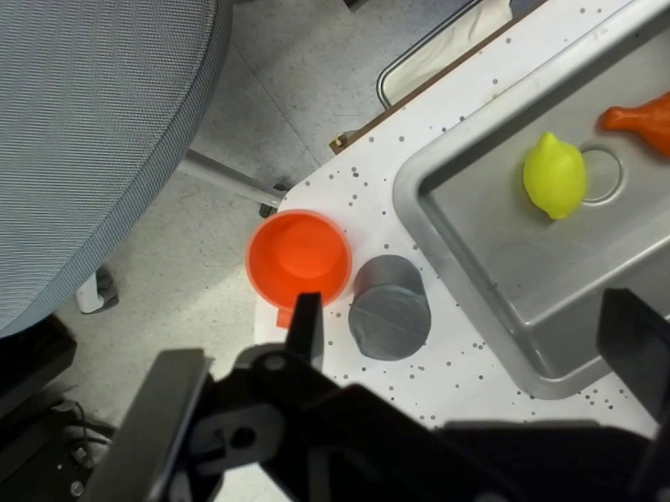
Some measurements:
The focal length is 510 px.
Input: In three-dimensional space, how far apart are the sink @ (x=468, y=282) and the point at (x=631, y=309)?
Output: 174 mm.
Input: At what distance from the camera does the mug @ (x=298, y=258) appear?
Output: 322 mm.
Input: Which of the point at (x=181, y=76) or the sink @ (x=468, y=282) is the shorter distance from the camera?
Output: The sink @ (x=468, y=282).
Input: How far off is the point at (x=623, y=242) from the mug @ (x=298, y=258)?
Output: 237 mm.
